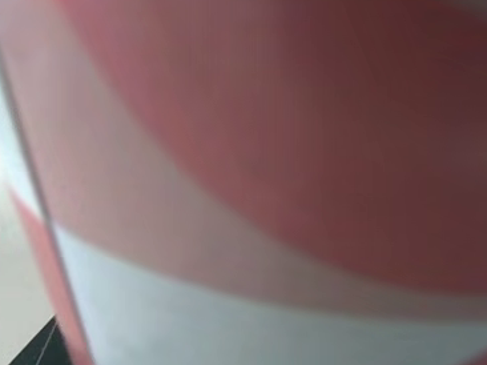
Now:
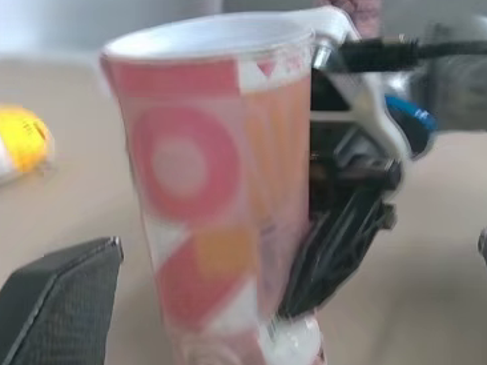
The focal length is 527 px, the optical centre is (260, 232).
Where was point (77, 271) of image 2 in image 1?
on the gripper
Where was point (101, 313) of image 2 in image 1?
on the gripper
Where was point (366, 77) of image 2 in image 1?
out of view
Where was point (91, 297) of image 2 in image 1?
on the gripper
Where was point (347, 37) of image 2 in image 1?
out of view
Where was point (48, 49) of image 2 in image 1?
out of view
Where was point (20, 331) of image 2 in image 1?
on the gripper
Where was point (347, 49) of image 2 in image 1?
out of view
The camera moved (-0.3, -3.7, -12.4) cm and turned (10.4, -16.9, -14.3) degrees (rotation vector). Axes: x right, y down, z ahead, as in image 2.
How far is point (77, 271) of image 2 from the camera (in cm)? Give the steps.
Same point in image 1: it moves with the camera, so can't triangulate
Depth ≈ 8.0 cm
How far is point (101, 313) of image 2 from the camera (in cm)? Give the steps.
Same point in image 1: it moves with the camera, so can't triangulate
Depth ≈ 8.9 cm
